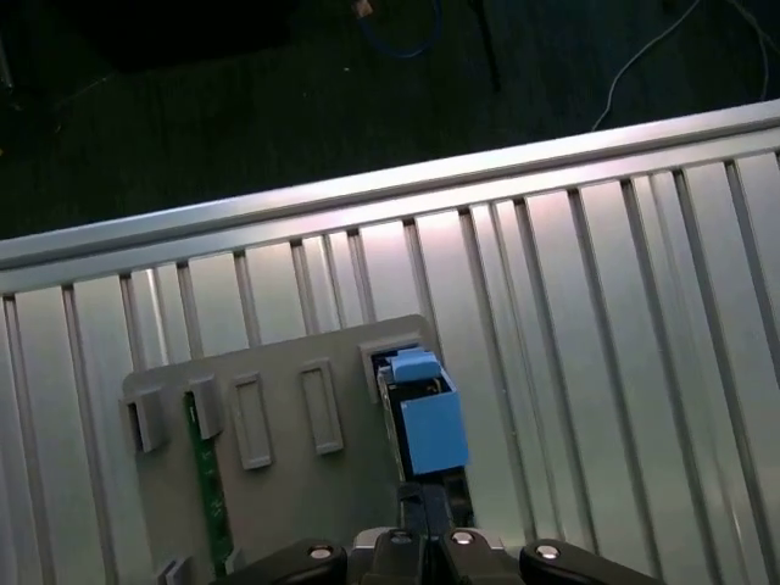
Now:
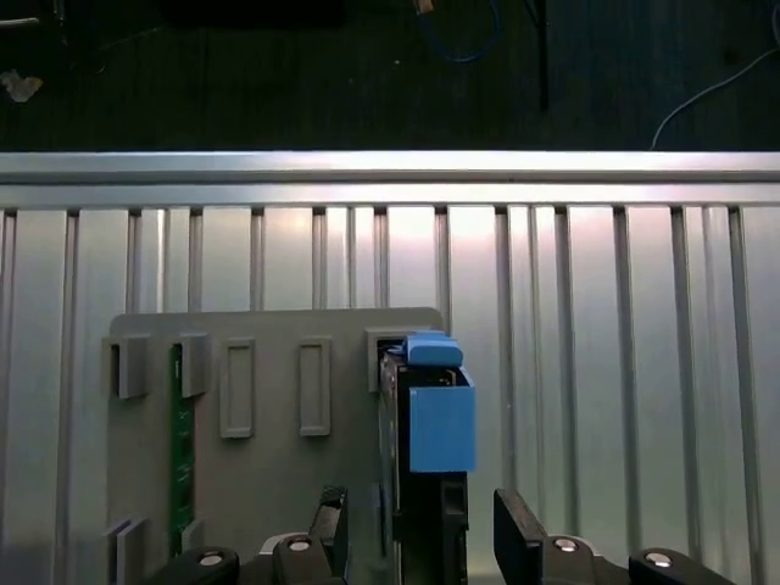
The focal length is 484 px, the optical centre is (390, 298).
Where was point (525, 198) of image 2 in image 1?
[485, 196]
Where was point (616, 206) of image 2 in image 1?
[569, 189]
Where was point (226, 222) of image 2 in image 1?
[212, 267]
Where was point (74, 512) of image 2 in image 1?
[122, 563]
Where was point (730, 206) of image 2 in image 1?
[674, 170]
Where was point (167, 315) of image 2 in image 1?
[173, 366]
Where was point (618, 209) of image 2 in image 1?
[572, 190]
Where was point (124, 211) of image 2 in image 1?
[115, 276]
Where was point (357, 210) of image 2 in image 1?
[331, 235]
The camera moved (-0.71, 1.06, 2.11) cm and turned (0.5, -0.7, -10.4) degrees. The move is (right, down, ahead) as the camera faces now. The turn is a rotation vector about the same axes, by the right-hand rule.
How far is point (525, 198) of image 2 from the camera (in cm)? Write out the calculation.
In image 1: (485, 196)
Lens distortion: small
Corrected for the turn = (485, 196) rotated by (-0.5, 0.7, 10.4) degrees = (507, 219)
Parallax in y = 219 - 198 = 21 px
Pixels from centre = 219 - 298 = -79 px
Depth = (focal length * move down - pixels from centre * move ahead) / parallax = (484 * 1.06 - (-79) * 2.11) / 21 = (513.04 - (-166.69)) / 21 = 679.73 / 21 = 32.4 cm
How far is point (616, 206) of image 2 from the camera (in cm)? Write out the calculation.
In image 1: (569, 189)
Lens distortion: small
Corrected for the turn = (569, 189) rotated by (-0.5, 0.7, 10.4) degrees = (592, 228)
Parallax in x = 592 - 616 = -24 px
Pixels from centre = 592 - 390 = 202 px
Depth = (focal length * move right - pixels from centre * move ahead) / parallax = (484 * (-0.71) - 202 * 2.11) / (-24) = (-343.64 - 426.22) / (-24) = -769.86 / (-24) = 32.1 cm
